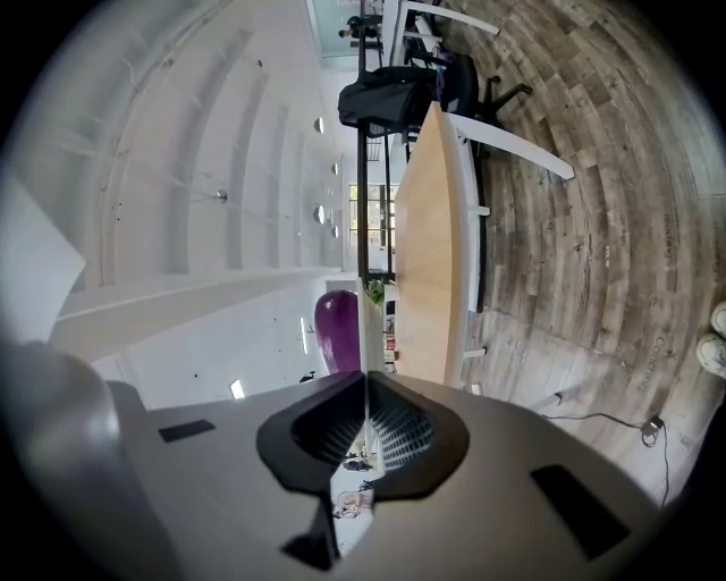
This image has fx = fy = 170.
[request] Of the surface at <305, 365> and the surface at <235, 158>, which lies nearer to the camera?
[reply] the surface at <235, 158>
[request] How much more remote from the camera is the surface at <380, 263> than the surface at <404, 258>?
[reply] 5.74 m
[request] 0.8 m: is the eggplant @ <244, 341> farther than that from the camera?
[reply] I don't see any eggplant in this image.
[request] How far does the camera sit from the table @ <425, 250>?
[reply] 0.53 m
